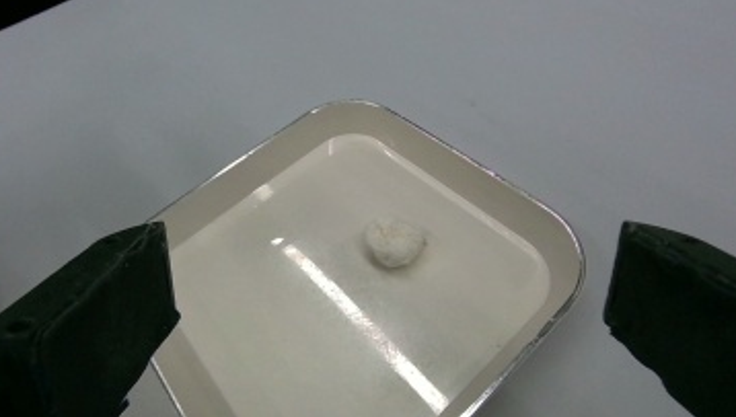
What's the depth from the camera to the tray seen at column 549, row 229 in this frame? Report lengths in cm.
approximately 17.5 cm
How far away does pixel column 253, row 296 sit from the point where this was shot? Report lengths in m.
approximately 0.186 m
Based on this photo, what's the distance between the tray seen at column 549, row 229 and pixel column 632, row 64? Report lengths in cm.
approximately 13.5 cm
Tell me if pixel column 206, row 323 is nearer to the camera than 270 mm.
yes
